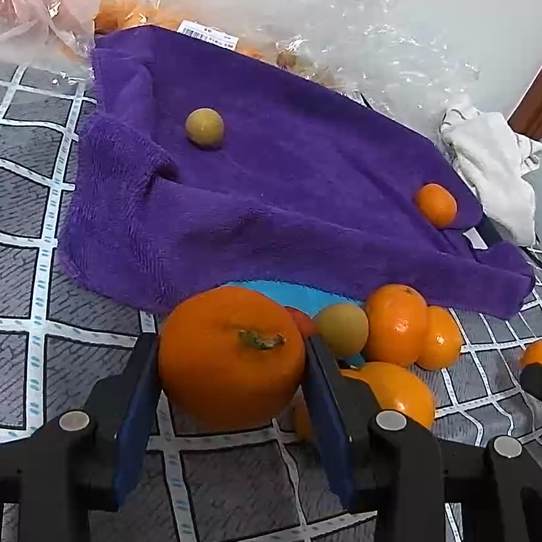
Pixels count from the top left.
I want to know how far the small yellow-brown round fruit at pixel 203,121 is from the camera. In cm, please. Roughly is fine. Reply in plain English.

23 centimeters, roughly.

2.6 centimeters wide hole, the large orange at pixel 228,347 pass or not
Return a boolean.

False

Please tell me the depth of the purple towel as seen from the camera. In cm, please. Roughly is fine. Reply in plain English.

Around 28 centimeters.

